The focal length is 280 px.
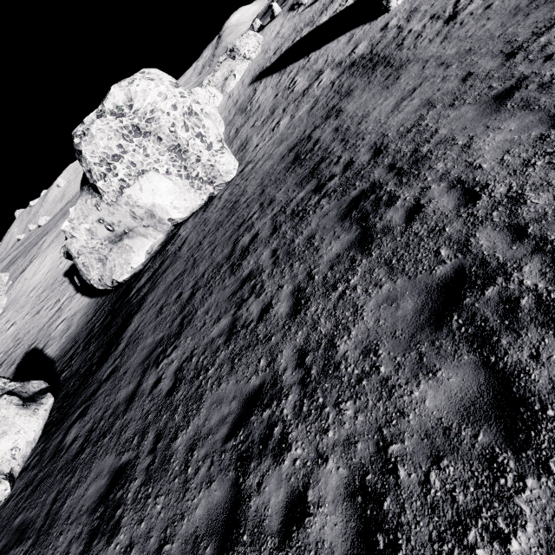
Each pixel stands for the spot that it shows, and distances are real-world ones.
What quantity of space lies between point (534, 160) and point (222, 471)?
7.82 m

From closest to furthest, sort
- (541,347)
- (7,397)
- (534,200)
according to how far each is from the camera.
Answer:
(541,347) < (534,200) < (7,397)

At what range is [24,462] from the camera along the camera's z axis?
422 inches

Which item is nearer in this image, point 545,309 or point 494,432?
point 494,432

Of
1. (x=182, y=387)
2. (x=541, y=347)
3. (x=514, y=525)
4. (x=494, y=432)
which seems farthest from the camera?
(x=182, y=387)

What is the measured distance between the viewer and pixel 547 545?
2387 millimetres

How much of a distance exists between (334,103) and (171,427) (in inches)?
624

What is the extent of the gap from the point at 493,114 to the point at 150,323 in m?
13.0

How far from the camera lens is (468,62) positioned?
8891 mm

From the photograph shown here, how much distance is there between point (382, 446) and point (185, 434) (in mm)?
4315

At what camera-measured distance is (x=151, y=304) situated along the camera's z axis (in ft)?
43.2

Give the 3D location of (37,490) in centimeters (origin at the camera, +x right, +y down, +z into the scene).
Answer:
(-745, 661, 862)

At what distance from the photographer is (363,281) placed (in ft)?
18.5

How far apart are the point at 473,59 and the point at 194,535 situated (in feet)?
46.0

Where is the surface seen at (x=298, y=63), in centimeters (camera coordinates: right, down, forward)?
(182, -1829, 2375)

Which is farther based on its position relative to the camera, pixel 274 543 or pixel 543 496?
pixel 274 543

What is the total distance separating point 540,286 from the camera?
3.67 meters

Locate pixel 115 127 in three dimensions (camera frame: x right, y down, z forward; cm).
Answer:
(-819, -762, 1405)

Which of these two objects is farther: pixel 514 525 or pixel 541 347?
pixel 541 347

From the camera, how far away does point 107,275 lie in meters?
18.3

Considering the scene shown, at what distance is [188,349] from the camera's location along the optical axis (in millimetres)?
8266

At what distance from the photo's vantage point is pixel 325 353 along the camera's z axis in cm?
509

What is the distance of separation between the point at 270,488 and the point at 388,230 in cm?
532
